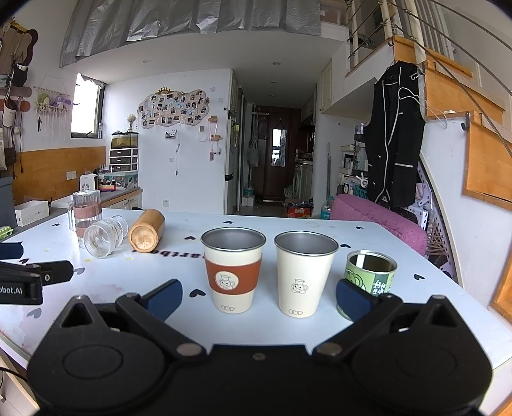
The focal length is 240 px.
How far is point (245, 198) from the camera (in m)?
4.282
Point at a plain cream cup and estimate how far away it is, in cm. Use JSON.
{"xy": [304, 274], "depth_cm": 27.7}
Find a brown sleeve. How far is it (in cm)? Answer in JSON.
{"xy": [233, 270], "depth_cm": 28.0}
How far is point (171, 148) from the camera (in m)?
2.575
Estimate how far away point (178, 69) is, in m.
2.249
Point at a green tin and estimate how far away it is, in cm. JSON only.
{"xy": [371, 275], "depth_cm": 27.1}
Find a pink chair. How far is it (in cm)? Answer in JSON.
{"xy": [378, 218], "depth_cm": 86.4}
